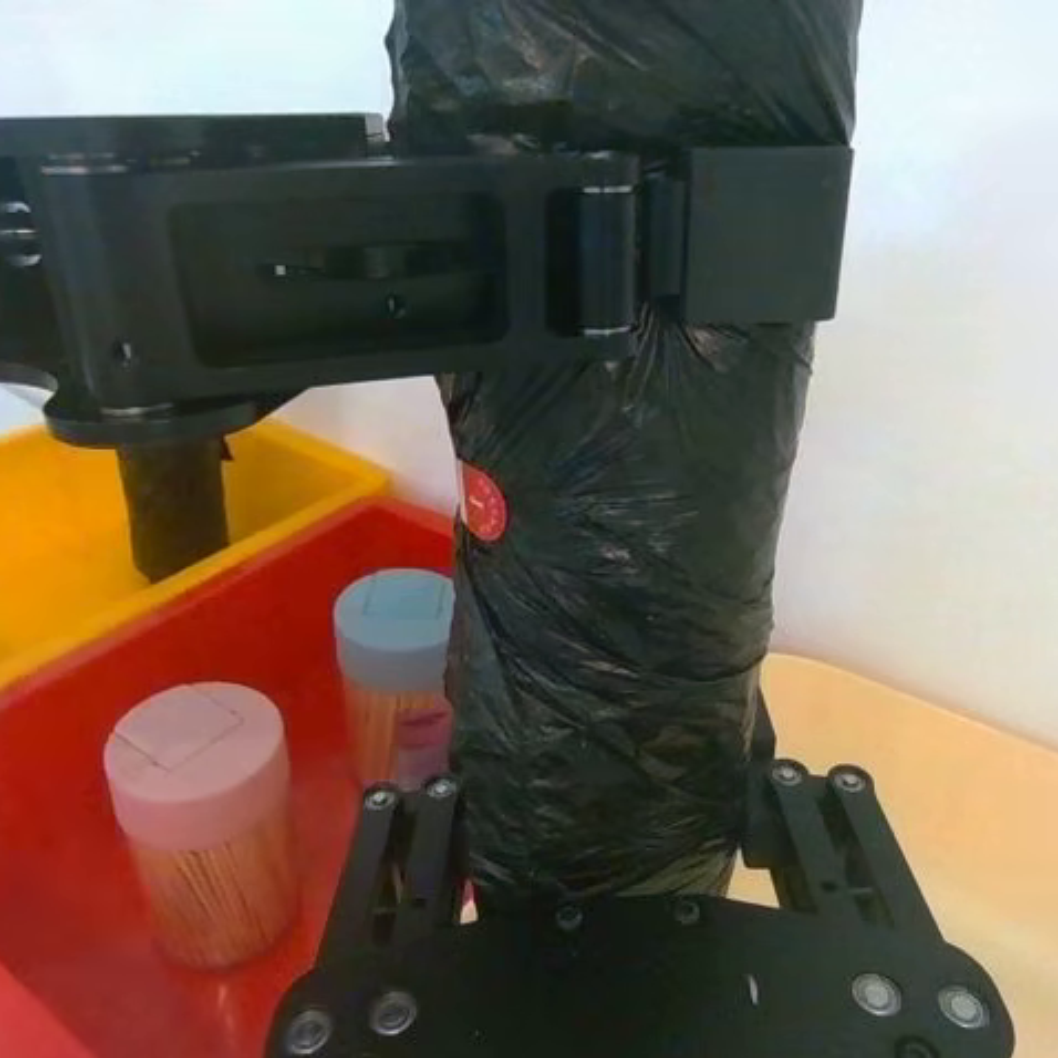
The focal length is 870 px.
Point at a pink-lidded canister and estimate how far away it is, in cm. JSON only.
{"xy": [193, 762], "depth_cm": 24.5}
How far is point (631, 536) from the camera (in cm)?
10.7
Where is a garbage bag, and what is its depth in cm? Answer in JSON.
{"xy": [627, 481], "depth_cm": 10.3}
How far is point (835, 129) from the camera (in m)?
0.092
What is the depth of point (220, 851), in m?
0.247
